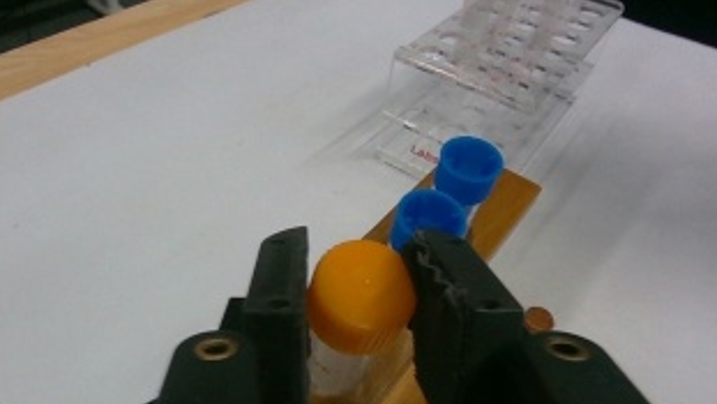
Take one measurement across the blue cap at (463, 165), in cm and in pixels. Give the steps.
True size ≈ 1.4 cm
Edge pixels: (441, 152), (492, 183)
Apparent size = sqrt((492 - 441)^2 + (183 - 152)^2) = 60 px
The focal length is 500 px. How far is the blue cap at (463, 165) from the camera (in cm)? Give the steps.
Distance = focal length * true size / apparent size = 500 * 1.4 / 60 = 11.7 cm
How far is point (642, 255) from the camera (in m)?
0.277
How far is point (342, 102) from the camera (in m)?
0.358
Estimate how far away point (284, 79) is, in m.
0.373
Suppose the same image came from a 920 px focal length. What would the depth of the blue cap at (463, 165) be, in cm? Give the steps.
Distance = focal length * true size / apparent size = 920 * 1.4 / 60 = 21.5 cm
